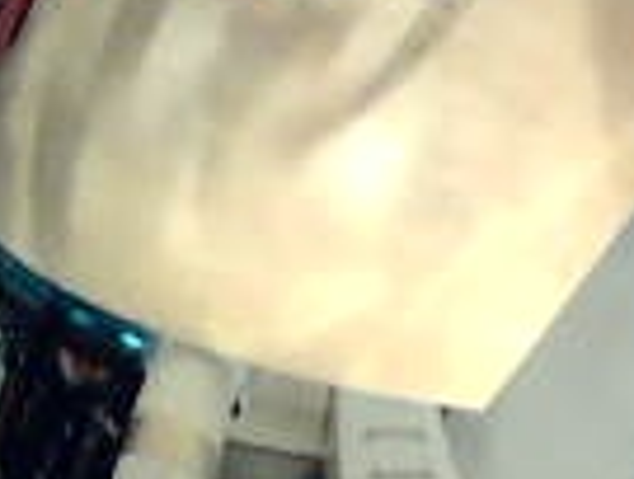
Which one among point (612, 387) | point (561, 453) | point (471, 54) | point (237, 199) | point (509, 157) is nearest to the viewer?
point (471, 54)

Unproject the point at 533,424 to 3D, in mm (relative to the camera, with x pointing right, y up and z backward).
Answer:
(536, -530, -778)

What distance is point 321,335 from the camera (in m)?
0.35

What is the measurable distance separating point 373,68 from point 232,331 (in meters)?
0.26

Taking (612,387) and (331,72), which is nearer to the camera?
(331,72)

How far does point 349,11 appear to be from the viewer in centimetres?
23.4

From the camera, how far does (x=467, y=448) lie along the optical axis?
41.88 inches

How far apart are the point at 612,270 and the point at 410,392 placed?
2.199 feet

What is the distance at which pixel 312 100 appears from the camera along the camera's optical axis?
26.4 cm

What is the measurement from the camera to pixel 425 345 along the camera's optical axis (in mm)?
347

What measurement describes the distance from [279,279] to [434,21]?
233mm

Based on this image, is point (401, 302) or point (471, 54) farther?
point (401, 302)

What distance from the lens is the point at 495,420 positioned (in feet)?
3.13

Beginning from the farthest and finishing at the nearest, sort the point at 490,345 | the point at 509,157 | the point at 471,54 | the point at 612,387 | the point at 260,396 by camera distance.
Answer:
the point at 260,396 → the point at 612,387 → the point at 490,345 → the point at 509,157 → the point at 471,54

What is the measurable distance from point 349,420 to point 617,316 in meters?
0.93

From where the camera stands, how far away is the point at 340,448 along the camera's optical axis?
3.541 feet

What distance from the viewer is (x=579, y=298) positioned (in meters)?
0.74

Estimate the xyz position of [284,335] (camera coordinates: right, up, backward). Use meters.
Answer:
(-0.035, -0.087, -0.358)

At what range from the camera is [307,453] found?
1735 mm

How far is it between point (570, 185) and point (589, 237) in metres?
0.06

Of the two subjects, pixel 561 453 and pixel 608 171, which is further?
pixel 561 453

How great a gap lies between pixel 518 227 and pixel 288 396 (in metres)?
1.49

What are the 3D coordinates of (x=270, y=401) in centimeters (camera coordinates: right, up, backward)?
(-25.5, -66.9, -159.4)
